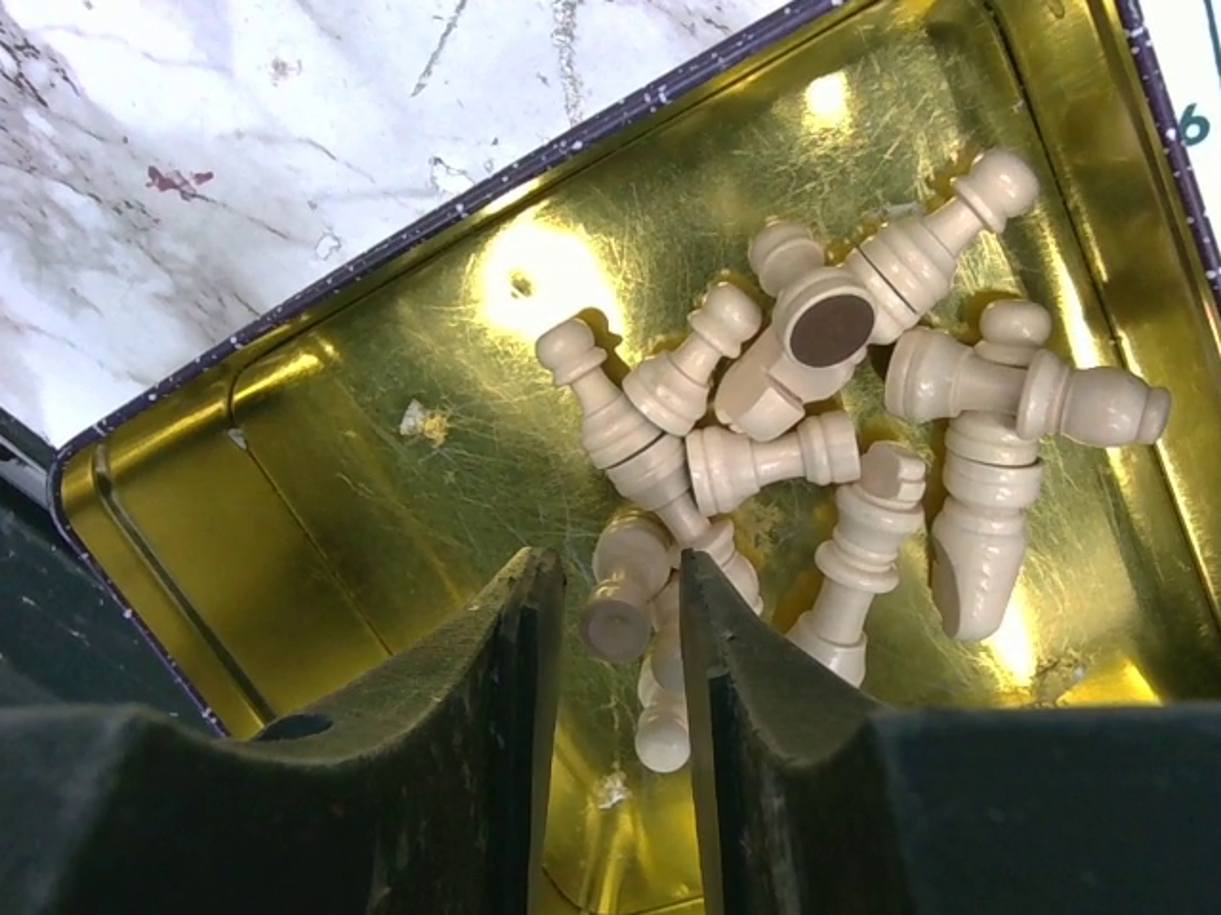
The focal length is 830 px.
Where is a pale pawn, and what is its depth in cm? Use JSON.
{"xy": [903, 262], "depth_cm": 13.8}
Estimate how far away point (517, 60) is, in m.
0.151
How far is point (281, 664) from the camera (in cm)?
16.4
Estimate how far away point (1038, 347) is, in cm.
14.1
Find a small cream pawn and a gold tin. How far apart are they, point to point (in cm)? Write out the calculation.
Small cream pawn: pixel (882, 513), depth ≈ 15.3 cm
Gold tin: pixel (290, 525), depth ≈ 18.5 cm
Difference across the image ≈ 12.3 cm
Depth difference = 18.5 - 15.3 = 3.2 cm
Straight-line distance = √(difference across the image² + depth difference²) = √(12.3² + 3.2²) = 12.7 cm
